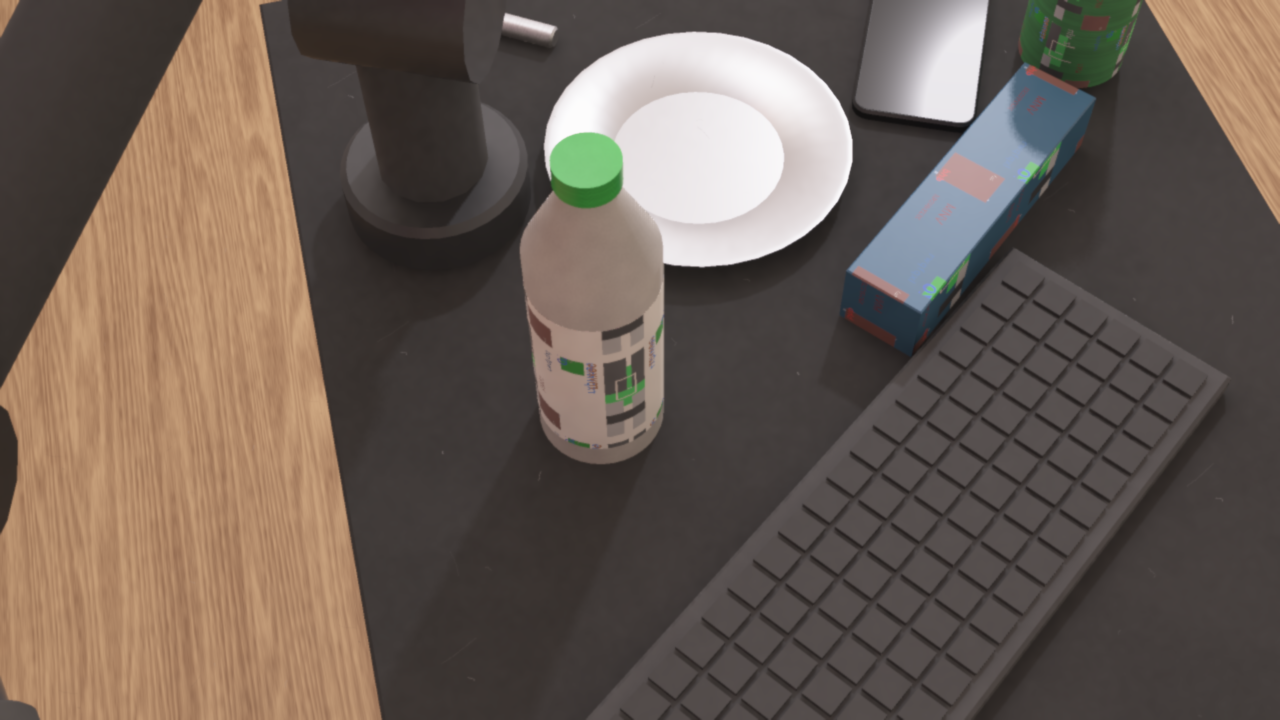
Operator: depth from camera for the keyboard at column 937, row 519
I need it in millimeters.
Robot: Roughly 760 millimetres.
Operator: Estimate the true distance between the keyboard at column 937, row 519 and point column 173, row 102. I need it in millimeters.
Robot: Roughly 1394 millimetres.
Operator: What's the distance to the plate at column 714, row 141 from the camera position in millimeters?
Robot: Roughly 908 millimetres.
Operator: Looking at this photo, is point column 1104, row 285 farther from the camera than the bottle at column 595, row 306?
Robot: Yep.
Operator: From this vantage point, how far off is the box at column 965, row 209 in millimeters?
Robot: Roughly 833 millimetres.
